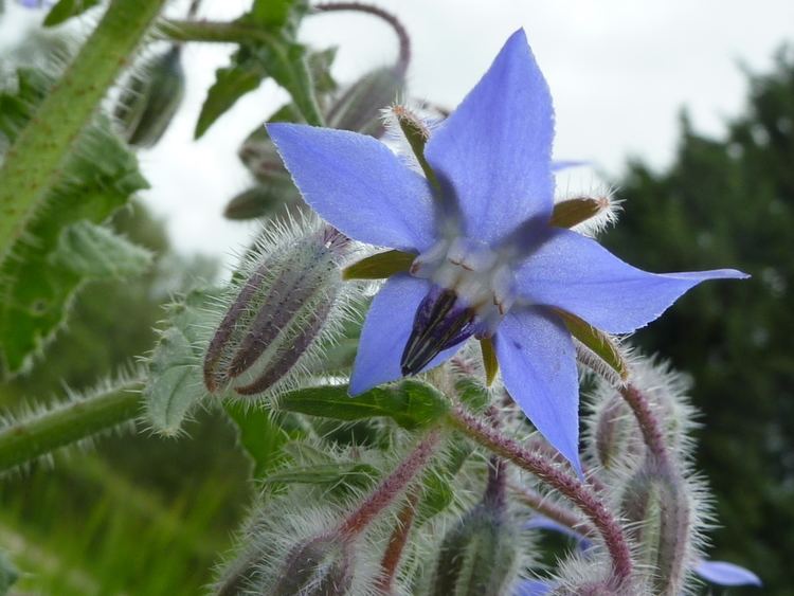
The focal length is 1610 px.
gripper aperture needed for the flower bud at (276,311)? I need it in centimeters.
0.5
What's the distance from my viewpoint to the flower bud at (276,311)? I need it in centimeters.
9.5
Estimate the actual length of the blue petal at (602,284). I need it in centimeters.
1.3
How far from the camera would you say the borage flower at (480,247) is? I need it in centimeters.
9.3
